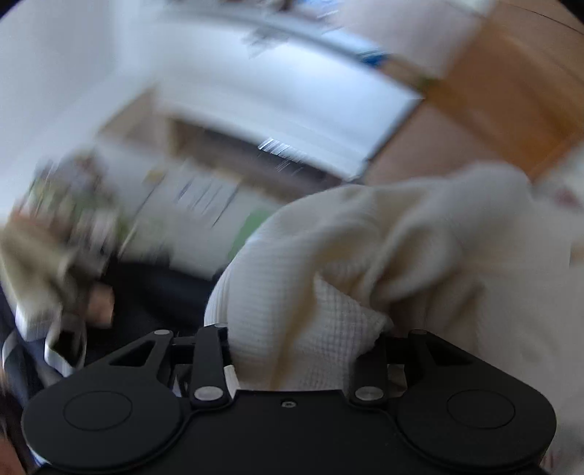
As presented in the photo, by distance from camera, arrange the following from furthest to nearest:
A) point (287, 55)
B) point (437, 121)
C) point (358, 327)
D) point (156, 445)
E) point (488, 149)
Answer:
point (287, 55) > point (437, 121) > point (488, 149) > point (358, 327) > point (156, 445)

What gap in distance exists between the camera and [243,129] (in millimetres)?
1932

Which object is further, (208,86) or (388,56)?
(208,86)

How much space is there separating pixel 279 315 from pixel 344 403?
1.50 inches

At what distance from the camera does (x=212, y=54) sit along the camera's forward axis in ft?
4.467

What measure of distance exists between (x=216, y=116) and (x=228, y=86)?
35.2cm

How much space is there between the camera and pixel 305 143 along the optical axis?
1863 millimetres

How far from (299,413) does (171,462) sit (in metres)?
0.029

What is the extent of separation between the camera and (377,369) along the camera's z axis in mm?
67

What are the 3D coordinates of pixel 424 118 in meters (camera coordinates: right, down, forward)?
(0.654, -0.650, 1.054)

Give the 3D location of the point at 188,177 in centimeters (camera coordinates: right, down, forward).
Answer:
(-54.9, -43.7, 139.6)

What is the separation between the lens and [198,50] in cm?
135.0

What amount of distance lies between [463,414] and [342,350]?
0.139ft

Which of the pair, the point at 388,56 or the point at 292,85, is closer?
the point at 388,56

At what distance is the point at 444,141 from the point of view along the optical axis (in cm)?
76.4

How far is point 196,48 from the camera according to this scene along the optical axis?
52.57 inches

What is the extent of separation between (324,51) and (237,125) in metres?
0.939

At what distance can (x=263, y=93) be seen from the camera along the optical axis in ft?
5.103

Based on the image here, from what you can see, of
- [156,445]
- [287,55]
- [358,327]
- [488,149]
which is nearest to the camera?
[156,445]

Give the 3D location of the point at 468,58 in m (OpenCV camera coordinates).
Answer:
(0.730, -0.795, 0.683)

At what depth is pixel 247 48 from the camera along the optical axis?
126.7 cm

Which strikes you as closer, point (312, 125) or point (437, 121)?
point (437, 121)

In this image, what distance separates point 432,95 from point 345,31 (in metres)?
0.535
